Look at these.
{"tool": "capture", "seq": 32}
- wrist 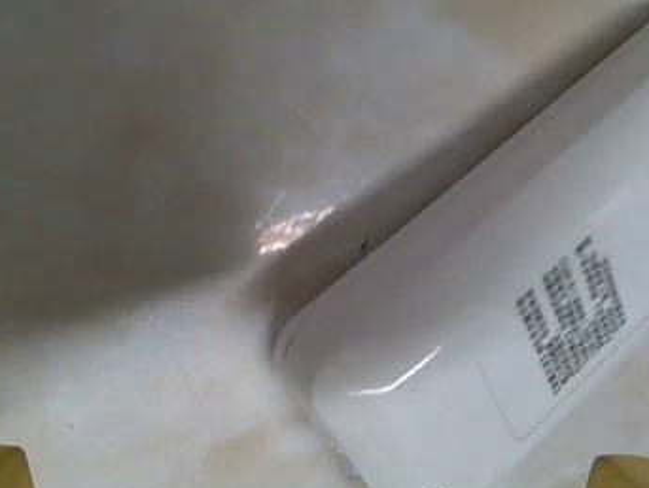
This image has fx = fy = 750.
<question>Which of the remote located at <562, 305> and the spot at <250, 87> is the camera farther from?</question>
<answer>the remote located at <562, 305></answer>
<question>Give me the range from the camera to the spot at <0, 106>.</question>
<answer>92 mm</answer>
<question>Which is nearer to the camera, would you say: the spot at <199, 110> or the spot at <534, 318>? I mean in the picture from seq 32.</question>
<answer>the spot at <199, 110></answer>
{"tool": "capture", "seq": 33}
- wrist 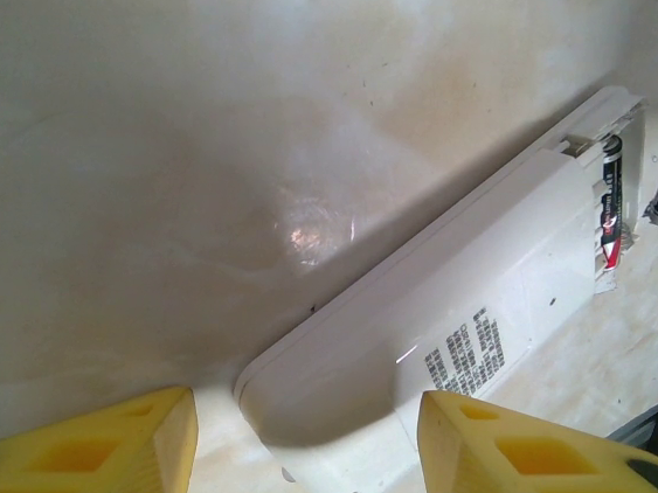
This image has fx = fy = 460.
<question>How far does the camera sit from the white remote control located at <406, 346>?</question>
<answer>94 mm</answer>
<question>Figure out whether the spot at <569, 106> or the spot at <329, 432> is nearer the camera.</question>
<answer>the spot at <329, 432></answer>
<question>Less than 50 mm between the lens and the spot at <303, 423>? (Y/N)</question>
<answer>N</answer>
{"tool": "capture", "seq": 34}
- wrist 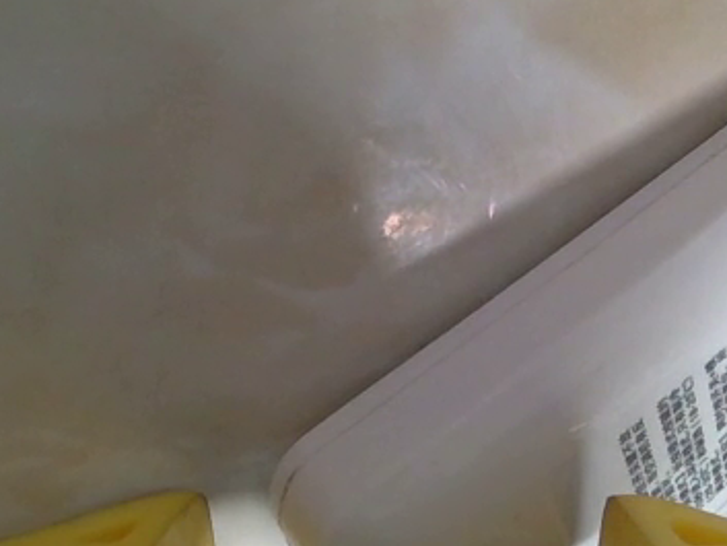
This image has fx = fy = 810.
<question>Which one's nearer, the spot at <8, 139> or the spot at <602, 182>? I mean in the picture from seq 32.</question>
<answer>the spot at <8, 139></answer>
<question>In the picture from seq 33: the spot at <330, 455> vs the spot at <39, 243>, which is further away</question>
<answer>the spot at <330, 455></answer>
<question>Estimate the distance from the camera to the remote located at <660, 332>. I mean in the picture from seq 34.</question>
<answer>94 mm</answer>
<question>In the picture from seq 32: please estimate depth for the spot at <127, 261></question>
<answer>107 mm</answer>
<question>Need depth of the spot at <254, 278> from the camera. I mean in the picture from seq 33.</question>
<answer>89 mm</answer>
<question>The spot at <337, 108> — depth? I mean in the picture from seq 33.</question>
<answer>86 mm</answer>
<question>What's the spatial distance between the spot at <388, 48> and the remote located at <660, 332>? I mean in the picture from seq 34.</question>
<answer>46 mm</answer>
